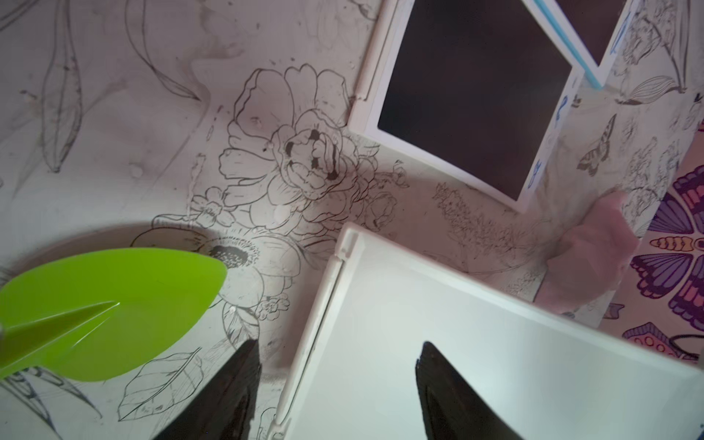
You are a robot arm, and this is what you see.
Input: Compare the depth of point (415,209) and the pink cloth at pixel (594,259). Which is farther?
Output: The pink cloth at pixel (594,259)
